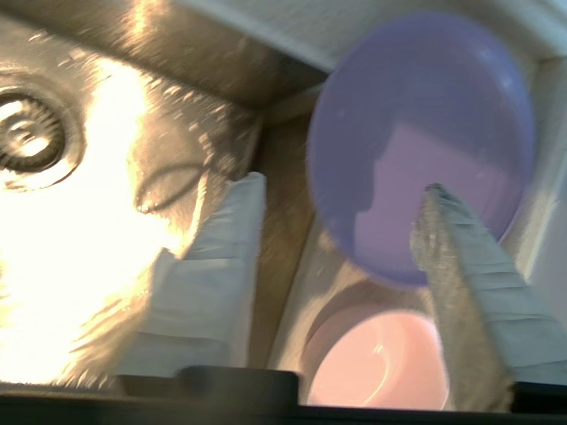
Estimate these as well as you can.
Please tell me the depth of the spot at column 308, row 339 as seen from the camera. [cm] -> About 31 centimetres.
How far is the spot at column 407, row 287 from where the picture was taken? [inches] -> About 11 inches.
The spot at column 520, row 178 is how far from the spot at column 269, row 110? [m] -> About 0.28 metres.
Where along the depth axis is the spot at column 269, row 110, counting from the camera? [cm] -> About 45 centimetres.
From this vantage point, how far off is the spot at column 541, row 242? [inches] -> About 12 inches.
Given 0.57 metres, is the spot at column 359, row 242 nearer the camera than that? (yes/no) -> Yes.
